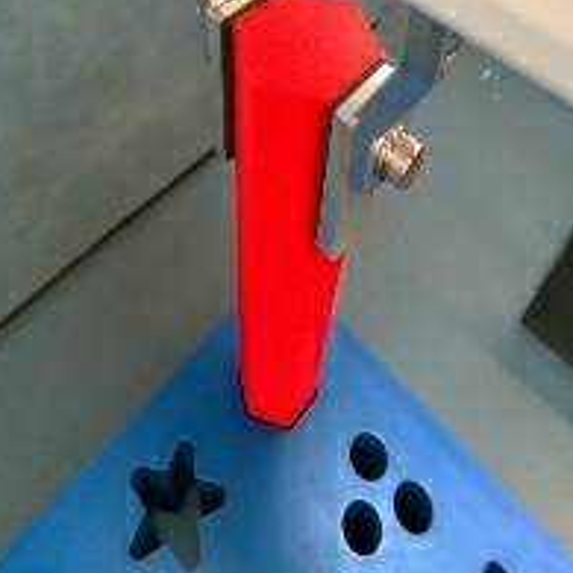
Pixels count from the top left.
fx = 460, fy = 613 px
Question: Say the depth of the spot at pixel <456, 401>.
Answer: Somewhere near 30.3 cm.

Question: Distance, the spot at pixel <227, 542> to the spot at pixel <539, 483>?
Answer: Close to 19.1 cm.

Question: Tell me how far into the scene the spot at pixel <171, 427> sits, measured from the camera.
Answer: 22.9 cm, roughly.

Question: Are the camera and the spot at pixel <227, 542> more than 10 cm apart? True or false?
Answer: True

